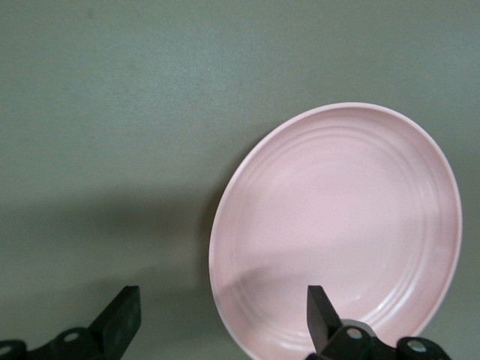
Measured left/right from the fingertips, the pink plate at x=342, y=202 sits 8.6 centimeters right.
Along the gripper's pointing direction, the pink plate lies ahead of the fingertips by 6.0 centimeters.
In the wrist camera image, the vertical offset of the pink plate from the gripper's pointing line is 4.2 centimeters up.
